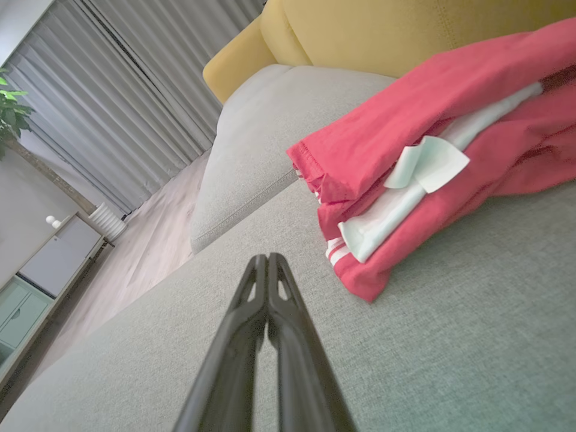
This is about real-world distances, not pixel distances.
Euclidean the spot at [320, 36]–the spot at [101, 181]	3.666 m
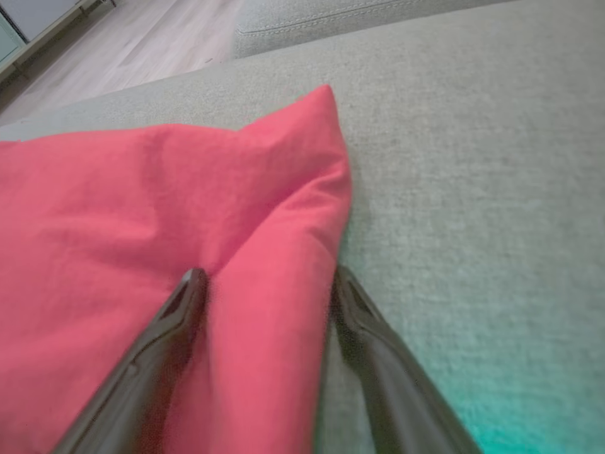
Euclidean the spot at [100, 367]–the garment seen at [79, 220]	0.051 m
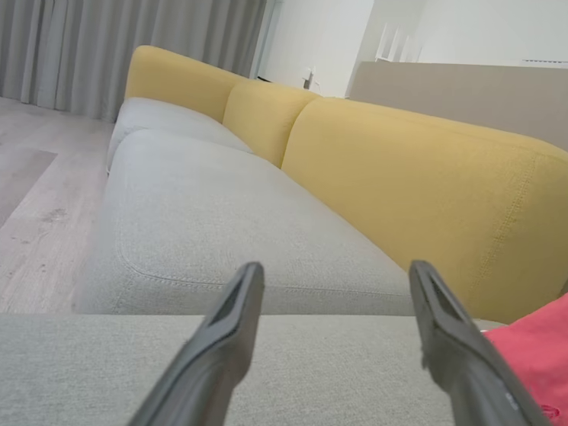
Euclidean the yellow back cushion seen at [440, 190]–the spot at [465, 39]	1.145 m
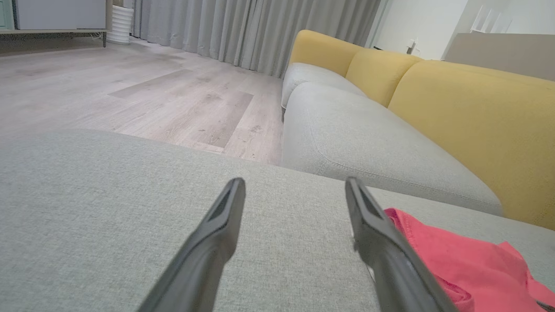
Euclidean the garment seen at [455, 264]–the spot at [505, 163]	0.724 m
